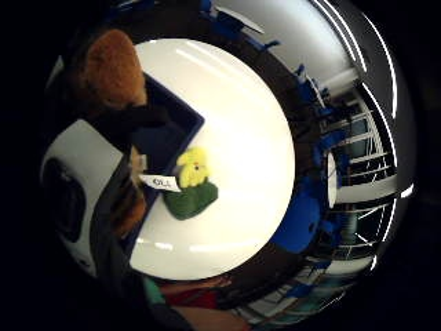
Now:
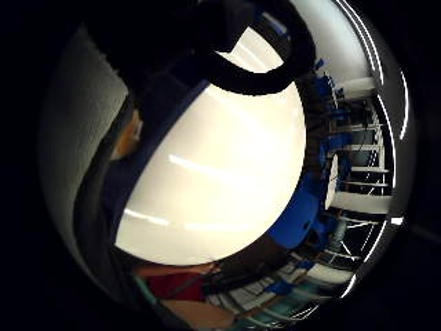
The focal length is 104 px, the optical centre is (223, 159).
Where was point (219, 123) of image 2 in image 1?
[210, 152]
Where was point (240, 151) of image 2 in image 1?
[231, 172]
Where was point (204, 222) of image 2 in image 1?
[208, 238]
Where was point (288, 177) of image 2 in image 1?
[281, 186]
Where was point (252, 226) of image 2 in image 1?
[254, 237]
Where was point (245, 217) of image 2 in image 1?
[246, 229]
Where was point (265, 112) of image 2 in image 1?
[248, 134]
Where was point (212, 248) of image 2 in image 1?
[219, 261]
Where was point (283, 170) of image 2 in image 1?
[274, 181]
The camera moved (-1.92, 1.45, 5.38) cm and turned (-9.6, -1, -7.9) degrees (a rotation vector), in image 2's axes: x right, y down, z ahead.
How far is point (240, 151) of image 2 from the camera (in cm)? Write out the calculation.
Same point in image 1: (231, 172)
Lens distortion: small
Corrected for the turn = (231, 172) rotated by (9.6, 1, 7.9) degrees = (232, 156)
Parallax in x = 232 - 240 = -8 px, too small to triangulate
Depth by eye ≈ 29.5 cm
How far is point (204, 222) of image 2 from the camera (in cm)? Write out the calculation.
Same point in image 1: (208, 238)
Lens distortion: too large to triangulate
Depth by eye ≈ 26.1 cm
